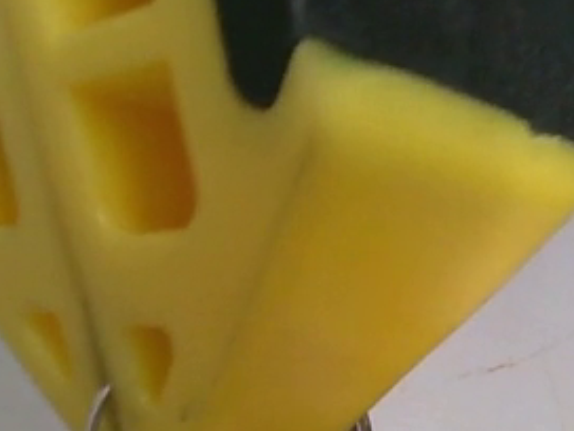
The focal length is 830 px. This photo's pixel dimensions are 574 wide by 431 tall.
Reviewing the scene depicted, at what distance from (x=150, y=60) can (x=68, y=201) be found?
0.014 meters

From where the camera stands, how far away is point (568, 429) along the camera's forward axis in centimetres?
40.5

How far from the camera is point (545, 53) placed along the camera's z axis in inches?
2.37

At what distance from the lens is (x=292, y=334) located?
53mm

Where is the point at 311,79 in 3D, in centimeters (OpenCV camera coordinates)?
(0.1, -0.7, 4.3)

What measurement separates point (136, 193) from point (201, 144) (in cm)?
1.1

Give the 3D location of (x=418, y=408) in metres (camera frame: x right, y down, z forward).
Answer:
(0.071, 0.103, 0.436)

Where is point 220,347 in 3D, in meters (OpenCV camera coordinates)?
(-0.004, 0.008, 0.053)

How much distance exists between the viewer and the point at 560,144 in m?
0.062

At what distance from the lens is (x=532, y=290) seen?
45.6 centimetres

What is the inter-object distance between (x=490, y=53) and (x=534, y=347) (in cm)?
40.9

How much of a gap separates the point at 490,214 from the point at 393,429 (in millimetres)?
395

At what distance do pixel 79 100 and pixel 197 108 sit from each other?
1.1 centimetres

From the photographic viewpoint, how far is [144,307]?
2.21 inches

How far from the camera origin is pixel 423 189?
50 millimetres

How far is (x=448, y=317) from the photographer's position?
64mm

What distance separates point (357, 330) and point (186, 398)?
1.3 cm

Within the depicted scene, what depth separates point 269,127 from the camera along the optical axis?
4.5 cm
